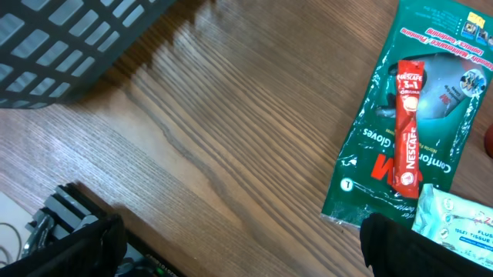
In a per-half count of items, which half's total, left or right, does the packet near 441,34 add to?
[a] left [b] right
[b] right
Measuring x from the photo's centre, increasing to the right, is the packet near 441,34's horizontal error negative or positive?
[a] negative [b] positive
[b] positive
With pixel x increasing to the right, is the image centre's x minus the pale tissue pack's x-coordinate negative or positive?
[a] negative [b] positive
[a] negative
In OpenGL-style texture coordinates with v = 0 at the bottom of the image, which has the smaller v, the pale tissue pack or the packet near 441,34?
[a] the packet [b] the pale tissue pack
[b] the pale tissue pack
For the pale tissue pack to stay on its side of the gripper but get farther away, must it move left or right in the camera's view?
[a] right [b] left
[a] right
